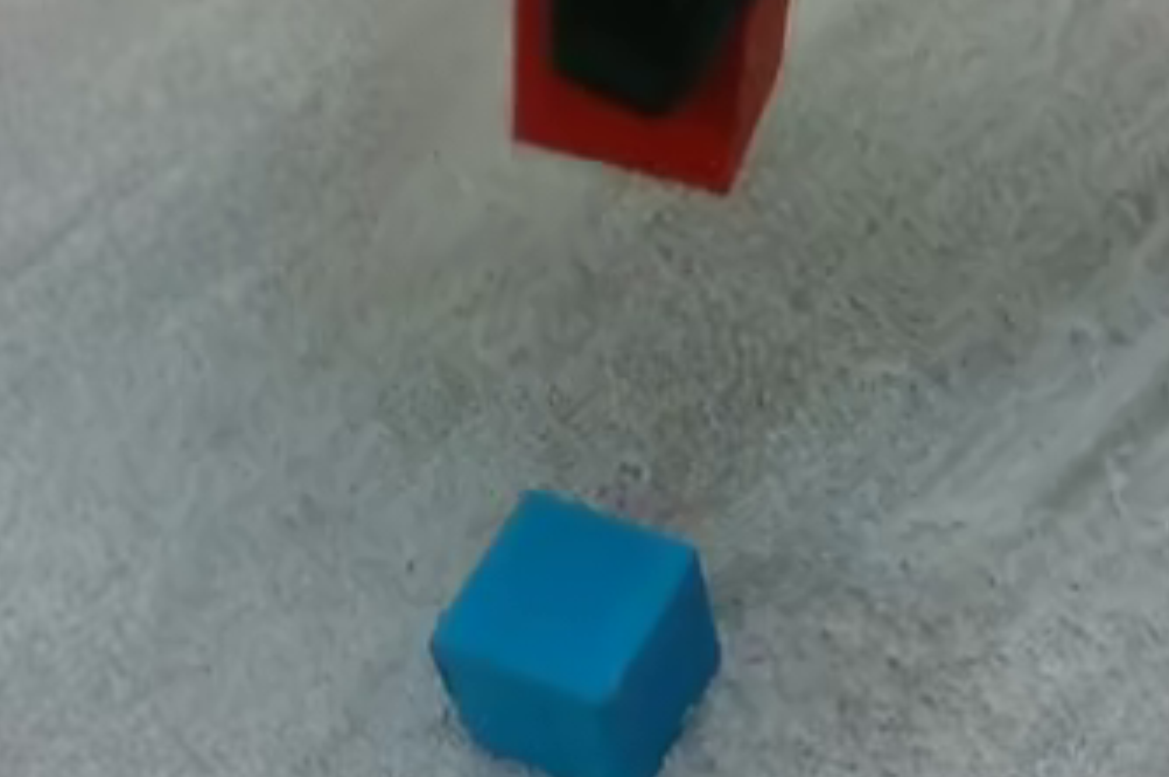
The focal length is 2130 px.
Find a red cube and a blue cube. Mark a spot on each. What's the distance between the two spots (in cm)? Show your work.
Red cube: at (670, 141), depth ≈ 35.6 cm
Blue cube: at (575, 638), depth ≈ 40.8 cm
Difference in the image plane ≈ 9.0 cm
Depth difference = 40.8 − 35.6 = 5.2 cm
Distance = √(difference in the image plane² + depth difference²) = √(9.0² + 5.2²) = 10.4 cm
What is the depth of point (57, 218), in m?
0.55
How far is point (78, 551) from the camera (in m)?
0.48
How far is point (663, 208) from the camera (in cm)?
53.5
